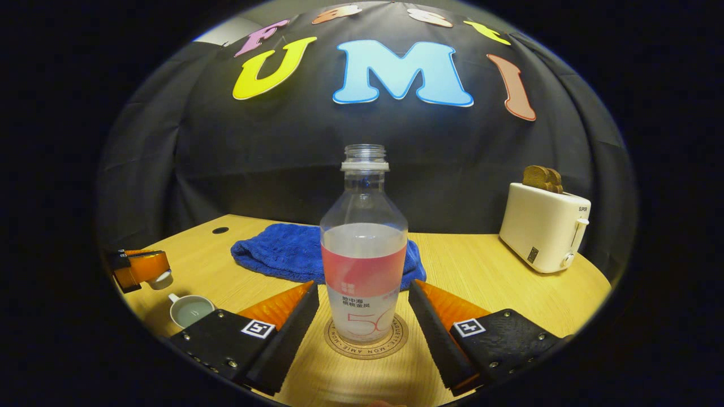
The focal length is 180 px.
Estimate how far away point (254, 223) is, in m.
0.522
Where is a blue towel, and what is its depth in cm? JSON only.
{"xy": [280, 253], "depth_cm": 28.2}
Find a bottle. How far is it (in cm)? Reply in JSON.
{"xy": [363, 226], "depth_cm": 10.0}
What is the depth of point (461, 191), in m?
0.388
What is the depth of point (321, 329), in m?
0.155
